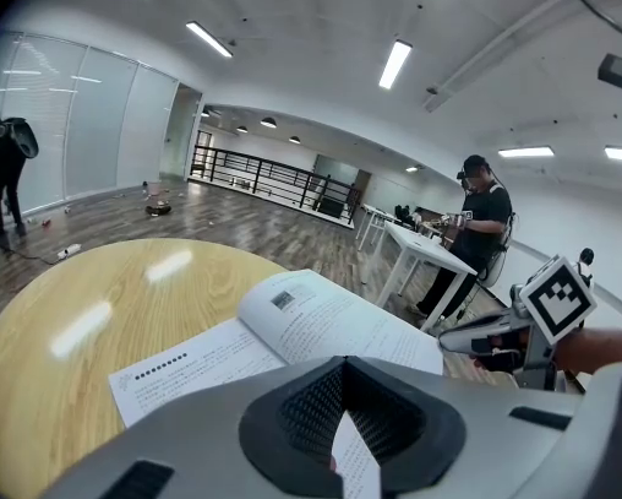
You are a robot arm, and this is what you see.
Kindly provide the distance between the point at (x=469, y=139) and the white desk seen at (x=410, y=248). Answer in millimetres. About 4784 millimetres
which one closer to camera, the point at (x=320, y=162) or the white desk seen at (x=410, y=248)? The white desk seen at (x=410, y=248)
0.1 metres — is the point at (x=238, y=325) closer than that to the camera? No
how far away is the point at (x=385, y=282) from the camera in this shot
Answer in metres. About 2.227 metres
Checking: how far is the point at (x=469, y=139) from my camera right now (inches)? About 128.0 inches
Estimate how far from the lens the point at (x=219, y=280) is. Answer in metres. About 0.333 metres
